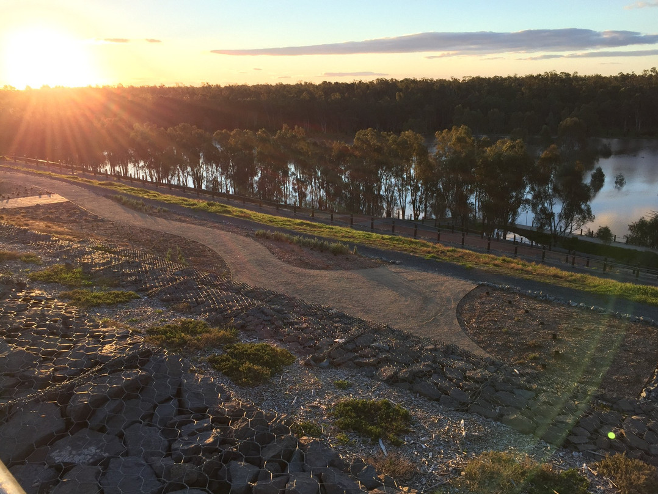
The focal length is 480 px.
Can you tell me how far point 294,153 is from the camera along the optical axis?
52002 mm

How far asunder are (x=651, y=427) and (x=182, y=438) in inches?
270

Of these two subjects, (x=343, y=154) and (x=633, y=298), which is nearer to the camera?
(x=633, y=298)

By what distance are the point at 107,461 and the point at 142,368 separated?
6.97ft

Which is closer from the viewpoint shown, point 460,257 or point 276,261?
point 276,261

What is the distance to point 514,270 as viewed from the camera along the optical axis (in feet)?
60.8

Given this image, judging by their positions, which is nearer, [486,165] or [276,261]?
[276,261]

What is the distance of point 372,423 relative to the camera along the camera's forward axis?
6.96m

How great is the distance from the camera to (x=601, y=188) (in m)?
55.4

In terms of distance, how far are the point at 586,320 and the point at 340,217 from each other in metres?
23.9

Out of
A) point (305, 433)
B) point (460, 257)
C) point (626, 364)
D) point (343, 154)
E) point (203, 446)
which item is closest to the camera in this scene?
point (203, 446)

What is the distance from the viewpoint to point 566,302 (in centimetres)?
1464

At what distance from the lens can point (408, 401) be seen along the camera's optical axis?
25.4 ft

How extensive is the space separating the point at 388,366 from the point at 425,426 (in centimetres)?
196

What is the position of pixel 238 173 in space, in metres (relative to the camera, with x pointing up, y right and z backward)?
(9.12, -11.29, -59.57)

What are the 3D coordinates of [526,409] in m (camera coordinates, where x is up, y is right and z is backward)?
(-2.63, 3.21, -7.75)

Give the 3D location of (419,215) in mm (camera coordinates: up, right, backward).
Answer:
(3516, 10094, -53275)

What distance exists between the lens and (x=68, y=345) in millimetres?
7741

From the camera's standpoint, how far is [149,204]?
30.2m

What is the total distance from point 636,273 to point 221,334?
19.4 m

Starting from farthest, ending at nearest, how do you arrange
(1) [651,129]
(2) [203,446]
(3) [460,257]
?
(1) [651,129]
(3) [460,257]
(2) [203,446]

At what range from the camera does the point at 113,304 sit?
36.0 ft

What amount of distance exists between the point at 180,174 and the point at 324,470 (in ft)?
229
